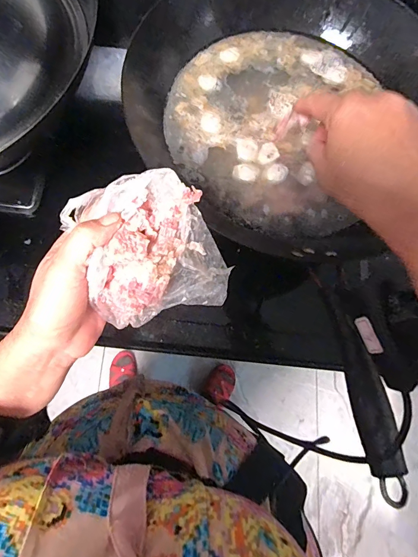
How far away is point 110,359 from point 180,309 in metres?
0.85

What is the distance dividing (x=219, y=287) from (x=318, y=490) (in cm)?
127.7

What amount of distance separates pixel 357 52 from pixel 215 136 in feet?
0.79

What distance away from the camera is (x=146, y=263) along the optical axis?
228 millimetres

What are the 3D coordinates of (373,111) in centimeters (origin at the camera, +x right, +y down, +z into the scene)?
(10.3, -10.7, 22.4)

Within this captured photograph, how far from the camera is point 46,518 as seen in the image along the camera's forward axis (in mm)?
212

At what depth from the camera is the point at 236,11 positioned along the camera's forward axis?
450 millimetres

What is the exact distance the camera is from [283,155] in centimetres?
44.2

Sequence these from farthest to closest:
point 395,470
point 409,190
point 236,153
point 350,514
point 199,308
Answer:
point 350,514, point 199,308, point 236,153, point 395,470, point 409,190

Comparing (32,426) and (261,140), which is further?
(261,140)

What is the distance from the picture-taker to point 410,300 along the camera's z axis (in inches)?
9.24

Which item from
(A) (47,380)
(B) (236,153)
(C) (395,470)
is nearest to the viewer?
(A) (47,380)

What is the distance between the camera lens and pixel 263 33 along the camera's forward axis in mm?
468

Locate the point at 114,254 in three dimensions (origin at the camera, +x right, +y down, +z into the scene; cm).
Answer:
(-6.3, -1.7, 22.6)

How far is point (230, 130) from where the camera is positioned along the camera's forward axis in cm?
43.6

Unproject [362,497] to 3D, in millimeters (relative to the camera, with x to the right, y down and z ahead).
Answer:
(485, 699, 1294)

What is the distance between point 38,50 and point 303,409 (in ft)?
4.27

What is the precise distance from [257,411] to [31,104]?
121.1 centimetres

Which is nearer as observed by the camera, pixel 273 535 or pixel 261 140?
pixel 273 535

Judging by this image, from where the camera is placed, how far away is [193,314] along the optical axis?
50.5 cm

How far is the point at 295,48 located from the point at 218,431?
0.49 meters

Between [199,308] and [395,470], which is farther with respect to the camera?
[199,308]

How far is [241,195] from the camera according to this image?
1.388ft
